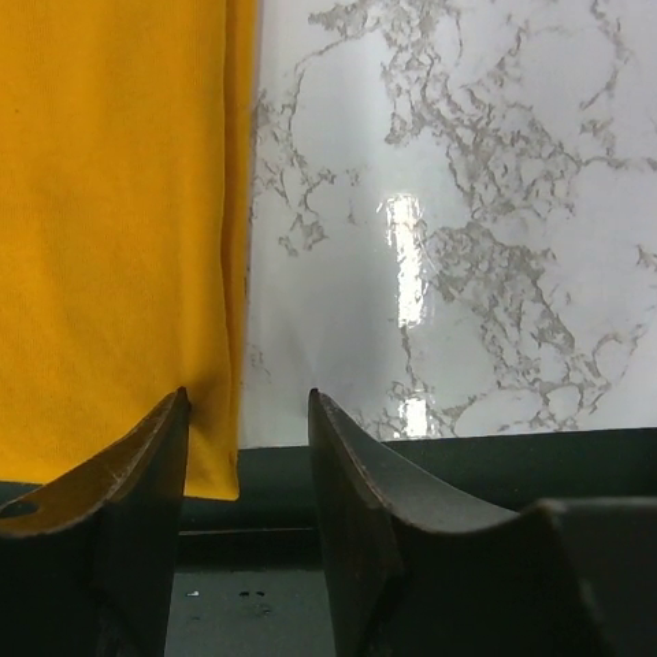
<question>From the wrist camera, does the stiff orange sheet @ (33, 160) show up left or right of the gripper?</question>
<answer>left</answer>
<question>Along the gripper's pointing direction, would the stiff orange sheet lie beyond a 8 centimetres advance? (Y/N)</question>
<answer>N.</answer>
